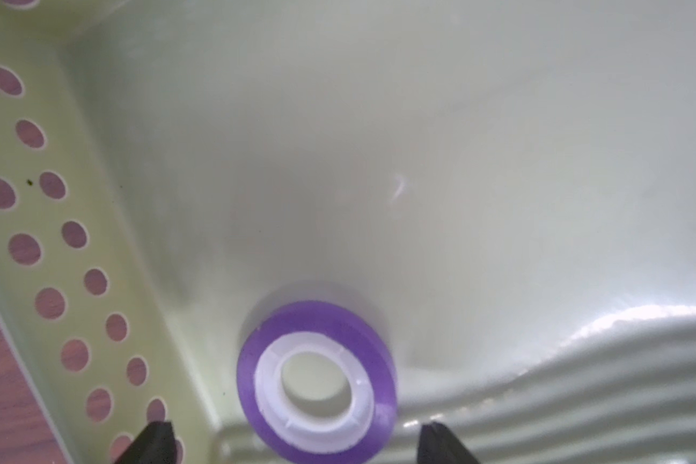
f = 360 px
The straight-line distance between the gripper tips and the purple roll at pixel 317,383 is 2.7 cm.
